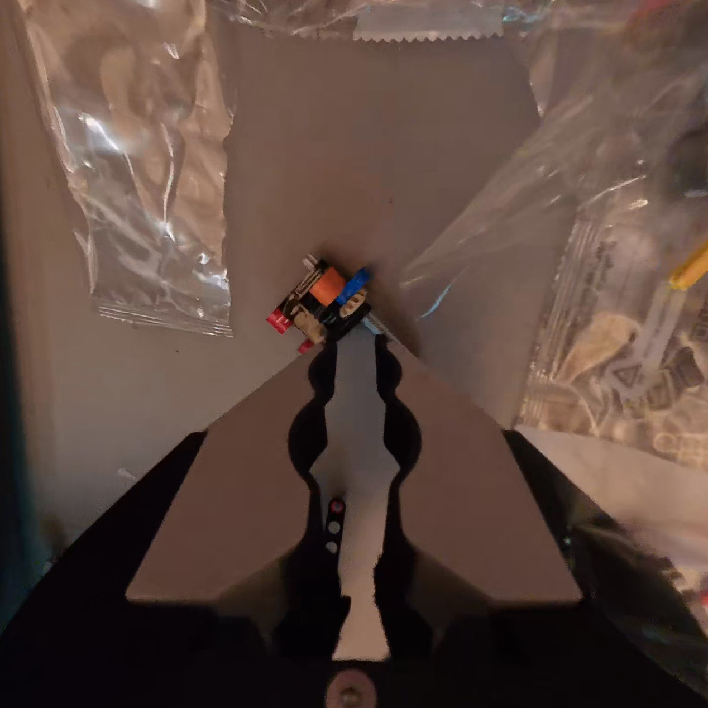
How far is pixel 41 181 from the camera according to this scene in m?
0.178

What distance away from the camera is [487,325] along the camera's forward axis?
0.515 ft

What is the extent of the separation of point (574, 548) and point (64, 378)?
21.1 cm

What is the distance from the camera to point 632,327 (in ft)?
0.477

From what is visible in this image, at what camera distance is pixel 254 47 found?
0.487ft

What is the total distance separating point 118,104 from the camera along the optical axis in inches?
6.00

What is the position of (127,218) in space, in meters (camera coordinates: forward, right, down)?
(0.171, -0.083, -0.049)

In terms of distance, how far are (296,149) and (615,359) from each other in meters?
0.127

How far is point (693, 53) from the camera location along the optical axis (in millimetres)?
124

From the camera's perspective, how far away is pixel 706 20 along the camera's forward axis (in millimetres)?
121

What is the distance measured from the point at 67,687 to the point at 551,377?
0.496 feet

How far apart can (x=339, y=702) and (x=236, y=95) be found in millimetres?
165

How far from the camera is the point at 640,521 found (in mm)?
160

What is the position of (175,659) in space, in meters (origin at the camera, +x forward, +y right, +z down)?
(0.054, -0.022, 0.038)

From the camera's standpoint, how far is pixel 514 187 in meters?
0.144

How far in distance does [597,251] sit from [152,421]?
18.5cm

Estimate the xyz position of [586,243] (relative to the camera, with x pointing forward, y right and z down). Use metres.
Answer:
(0.143, 0.073, -0.034)
